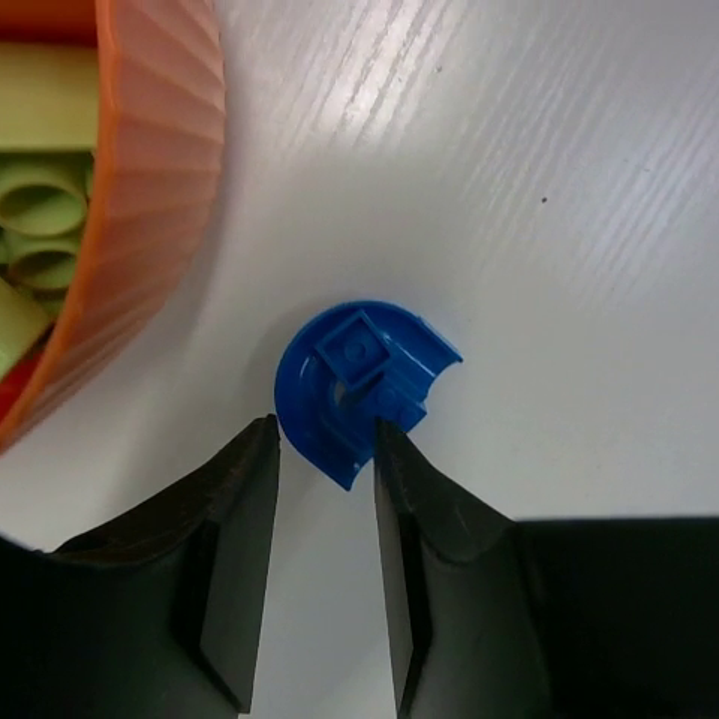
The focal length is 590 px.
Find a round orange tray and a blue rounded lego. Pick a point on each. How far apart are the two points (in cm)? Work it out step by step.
Round orange tray: pixel (159, 51), depth ~ 7.5 cm
Blue rounded lego: pixel (366, 360), depth ~ 15.9 cm
Gap across the image ~ 4.9 cm
Depth gap = 15.9 - 7.5 = 8.4 cm
Distance = sqrt(gap across the image**2 + depth gap**2) = sqrt(4.9**2 + 8.4**2) = 9.7 cm
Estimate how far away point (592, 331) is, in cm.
16.7
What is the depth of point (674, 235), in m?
0.159
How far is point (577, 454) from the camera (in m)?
0.178
